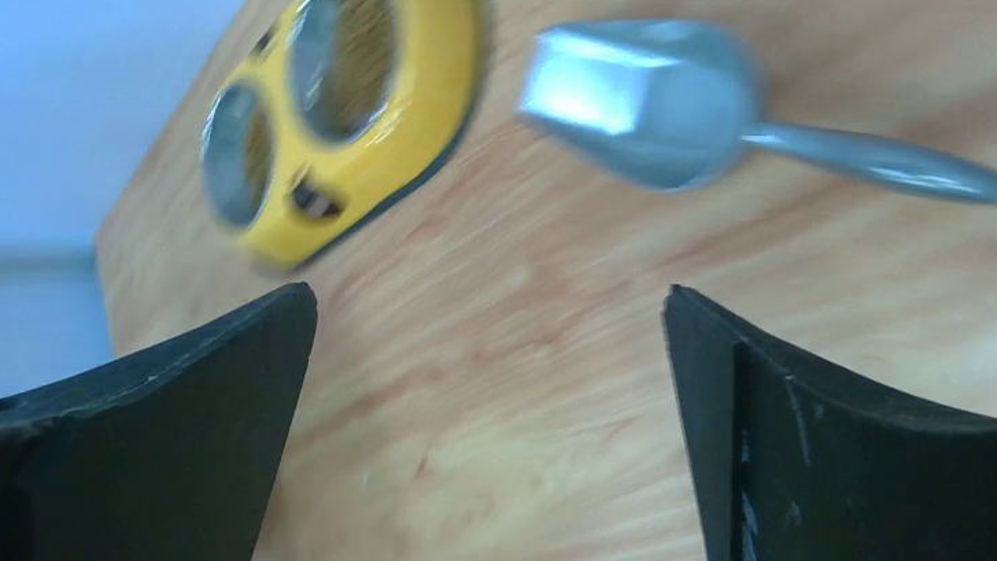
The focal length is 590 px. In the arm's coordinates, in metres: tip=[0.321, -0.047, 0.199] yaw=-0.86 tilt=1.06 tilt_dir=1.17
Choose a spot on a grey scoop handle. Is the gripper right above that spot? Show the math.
Grey scoop handle: at (909, 169)
Where the gripper would land: (738, 268)
Offset right in the image: about 0.079 m
Offset up in the image: about 0.041 m
Image right, in the arm's axes = (cos(yaw), sin(yaw)) = (cos(-0.86), sin(-0.86)) = (0.652, -0.758)
Image up, in the arm's axes = (-sin(yaw), cos(yaw)) = (0.758, 0.652)
Move = offset right * image right + offset up * image up = 0.079 * (0.652, -0.758) + 0.041 * (0.758, 0.652) = (0.083, -0.033) m
New position = tip + move = (0.321, -0.047) + (0.083, -0.033) = (0.404, -0.080) m
Distance to move = sqrt(0.083^2 + (-0.033)^2) = 0.089 m
Lined up (within 0.02 m)? 0.089 >= 0.02, so no
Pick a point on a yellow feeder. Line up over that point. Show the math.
Yellow feeder: at (343, 102)
Where the gripper would land: (738, 268)
Offset right in the image: about -0.304 m
Offset up in the image: about 0.130 m
Image right, in the arm's axes = (cos(yaw), sin(yaw)) = (cos(-0.86), sin(-0.86)) = (0.652, -0.758)
Image up, in the arm's axes = (-sin(yaw), cos(yaw)) = (0.758, 0.652)
Move = offset right * image right + offset up * image up = -0.304 * (0.652, -0.758) + 0.130 * (0.758, 0.652) = (-0.100, 0.315) m
New position = tip + move = (0.321, -0.047) + (-0.100, 0.315) = (0.221, 0.268) m
Distance to move = sqrt((-0.100)^2 + 0.315^2) = 0.330 m
Already lined up (within 0.02 m)? 0.330 >= 0.02, so no
